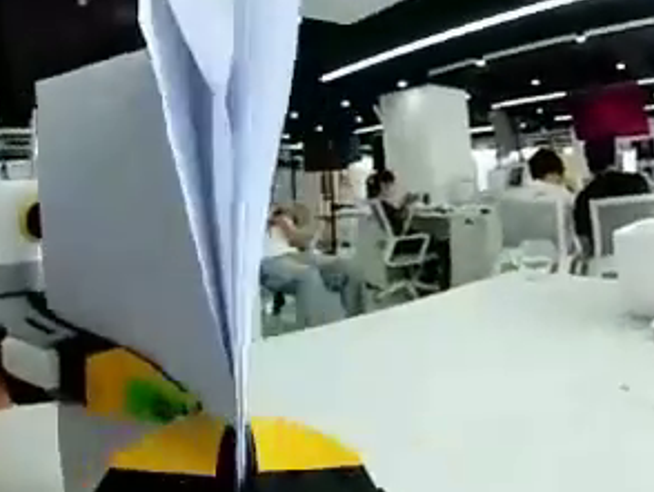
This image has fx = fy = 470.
The camera sees the point at <468, 23> at a depth of 4.2 meters.
The point at <341, 439> lies at roughly 0.4 meters from the camera.
The vector from the point at <341, 439> to the point at <561, 254> has a length of 2.3 meters.
Along the camera's viewing axis, the point at <561, 254> is 2.3 meters out.
